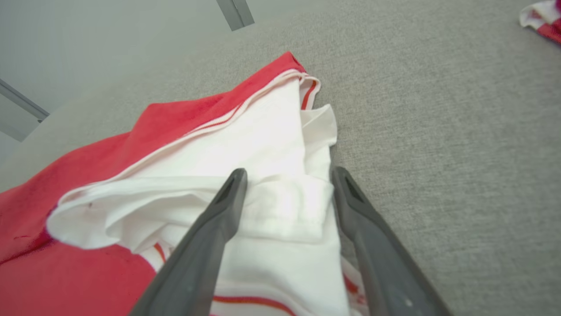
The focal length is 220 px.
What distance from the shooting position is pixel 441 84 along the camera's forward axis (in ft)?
0.422

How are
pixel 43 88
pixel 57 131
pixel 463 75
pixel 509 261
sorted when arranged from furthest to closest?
pixel 43 88
pixel 57 131
pixel 463 75
pixel 509 261

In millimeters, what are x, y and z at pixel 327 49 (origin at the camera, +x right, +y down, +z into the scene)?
(41, -94, 188)

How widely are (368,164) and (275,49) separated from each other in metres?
0.162

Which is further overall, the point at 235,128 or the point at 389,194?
the point at 235,128

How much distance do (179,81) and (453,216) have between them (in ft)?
0.911

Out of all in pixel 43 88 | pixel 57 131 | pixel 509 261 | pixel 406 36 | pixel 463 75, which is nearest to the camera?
pixel 509 261

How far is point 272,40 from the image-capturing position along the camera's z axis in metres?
0.236

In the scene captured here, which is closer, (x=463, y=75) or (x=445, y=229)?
(x=445, y=229)

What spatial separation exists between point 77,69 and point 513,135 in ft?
3.626

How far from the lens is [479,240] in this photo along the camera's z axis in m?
0.085

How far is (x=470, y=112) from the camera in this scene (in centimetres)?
11.3

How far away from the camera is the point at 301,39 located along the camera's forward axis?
0.214 m

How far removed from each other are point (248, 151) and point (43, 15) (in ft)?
3.053

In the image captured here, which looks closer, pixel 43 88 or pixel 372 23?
pixel 372 23

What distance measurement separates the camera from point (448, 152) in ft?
0.348

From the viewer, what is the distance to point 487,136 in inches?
4.09

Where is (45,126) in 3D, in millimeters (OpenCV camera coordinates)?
(-429, -58, 375)

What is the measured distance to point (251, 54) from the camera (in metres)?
0.231

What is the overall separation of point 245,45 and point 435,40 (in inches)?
7.46

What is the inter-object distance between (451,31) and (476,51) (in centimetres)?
2.9

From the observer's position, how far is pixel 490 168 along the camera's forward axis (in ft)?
0.317

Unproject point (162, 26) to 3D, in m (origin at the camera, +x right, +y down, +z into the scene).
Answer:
(-0.347, -0.385, 0.620)
